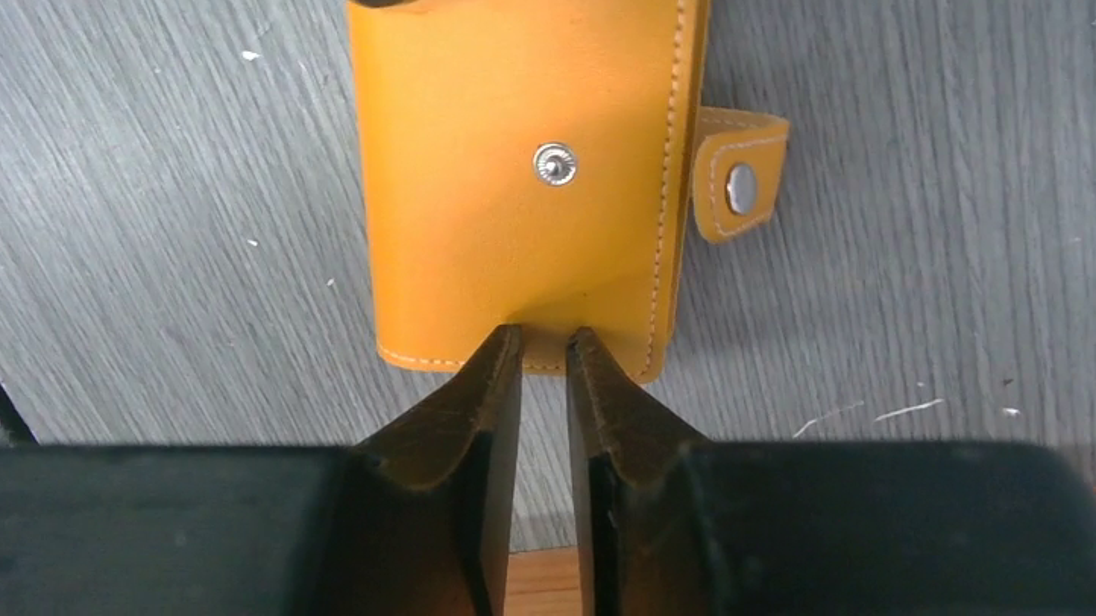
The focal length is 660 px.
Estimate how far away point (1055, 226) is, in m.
0.15
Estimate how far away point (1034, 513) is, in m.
0.03
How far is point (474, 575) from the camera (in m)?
0.07
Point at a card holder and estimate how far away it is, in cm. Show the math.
Location: (545, 144)
Endpoints: (360, 135), (787, 135)
Size in pixels = 787 - 360 = 427 px
Physical size ≈ 8.8 cm
Distance from the camera = focal length × physical size / size in pixels = 660 × 8.8 / 427 = 13.6 cm
